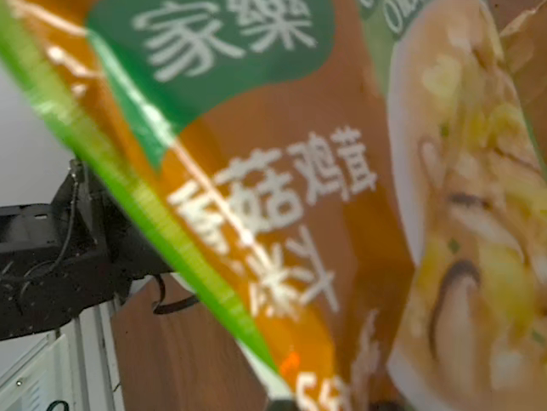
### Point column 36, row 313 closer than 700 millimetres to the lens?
yes

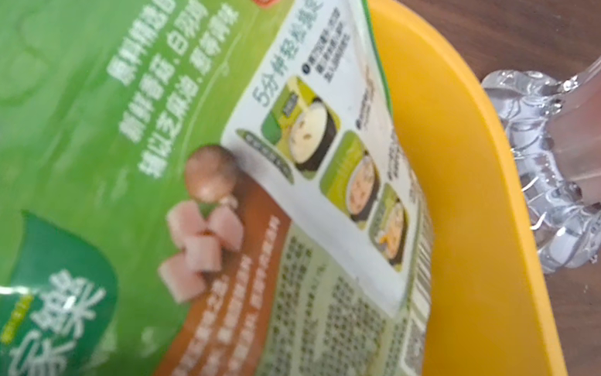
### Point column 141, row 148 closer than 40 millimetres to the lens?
no

